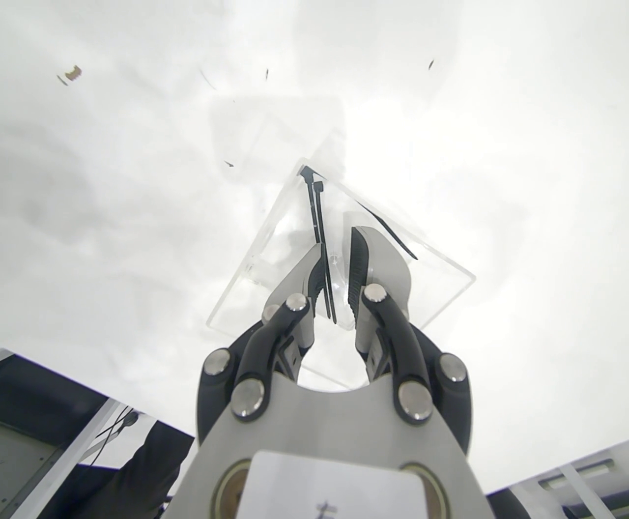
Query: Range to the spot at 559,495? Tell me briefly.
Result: Somewhere near 152.0 centimeters.
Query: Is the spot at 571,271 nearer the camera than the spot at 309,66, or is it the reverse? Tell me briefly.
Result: The spot at 309,66 is nearer.
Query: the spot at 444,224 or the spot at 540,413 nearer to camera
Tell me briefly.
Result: The spot at 444,224 is closest.
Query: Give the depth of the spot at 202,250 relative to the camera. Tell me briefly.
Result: 14.1 centimeters from the camera.
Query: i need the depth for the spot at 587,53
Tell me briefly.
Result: About 10.3 centimeters from the camera.
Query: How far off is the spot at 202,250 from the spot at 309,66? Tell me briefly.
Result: 12.1 centimeters
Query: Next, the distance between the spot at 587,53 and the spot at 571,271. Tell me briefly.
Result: 12.5 centimeters
